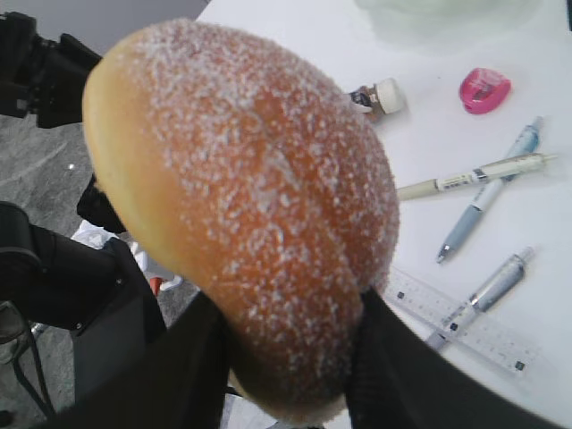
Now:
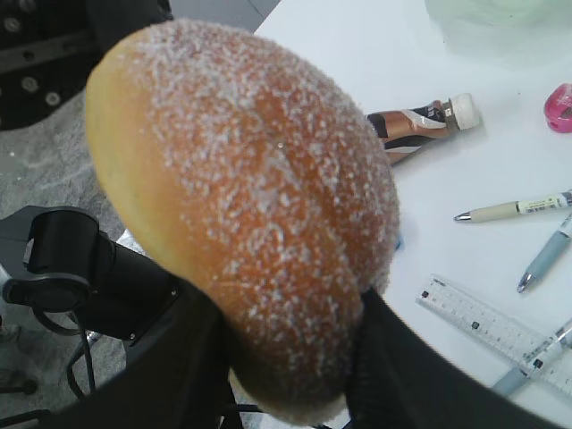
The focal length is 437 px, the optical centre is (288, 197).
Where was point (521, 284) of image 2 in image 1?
[440, 255]
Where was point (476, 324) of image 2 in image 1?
[401, 294]
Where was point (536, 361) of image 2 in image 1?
[452, 325]
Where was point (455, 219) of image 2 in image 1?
hidden
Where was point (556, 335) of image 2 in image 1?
[469, 300]
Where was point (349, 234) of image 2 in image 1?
moved
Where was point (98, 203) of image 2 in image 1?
[51, 199]
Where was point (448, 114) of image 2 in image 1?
[373, 100]
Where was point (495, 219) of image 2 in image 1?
[417, 196]
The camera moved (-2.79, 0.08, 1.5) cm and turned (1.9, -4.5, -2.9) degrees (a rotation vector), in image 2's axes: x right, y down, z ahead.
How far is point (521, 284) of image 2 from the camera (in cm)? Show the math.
In image 1: (440, 255)
Lens distortion: small
Corrected for the turn = (440, 255) rotated by (-1.9, 4.5, 2.9) degrees = (477, 281)
Shift in x = 477 − 521 = -44 px
Pixels from centre = 477 − 288 = 189 px
Depth = (focal length × move right − pixels from centre × move ahead) ÷ shift = (437 × (-2.79) − 189 × 1.5) ÷ (-44) = (-1219.23 − 283.5) ÷ (-44) = -1502.73 ÷ (-44) = 34.2 cm
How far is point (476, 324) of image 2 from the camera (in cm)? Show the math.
In image 1: (401, 294)
Lens distortion: small
Corrected for the turn = (401, 294) rotated by (-1.9, 4.5, 2.9) degrees = (434, 318)
Shift in x = 434 − 476 = -42 px
Pixels from centre = 434 − 288 = 146 px
Depth = (focal length × move right − pixels from centre × move ahead) ÷ shift = (437 × (-2.79) − 146 × 1.5) ÷ (-42) = (-1219.23 − 219) ÷ (-42) = -1438.23 ÷ (-42) = 34.2 cm
